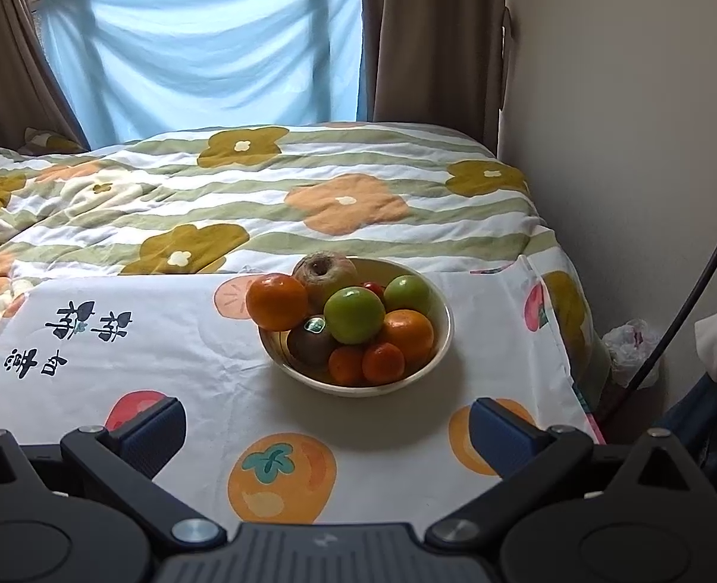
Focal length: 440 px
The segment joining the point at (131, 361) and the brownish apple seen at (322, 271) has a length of 24 cm.
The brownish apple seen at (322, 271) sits 48 cm from the camera.
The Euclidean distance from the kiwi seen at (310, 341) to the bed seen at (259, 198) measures 74 cm.
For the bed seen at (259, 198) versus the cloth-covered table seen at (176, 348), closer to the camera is the cloth-covered table.
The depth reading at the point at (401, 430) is 40 cm.
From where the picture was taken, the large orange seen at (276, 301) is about 42 cm away.
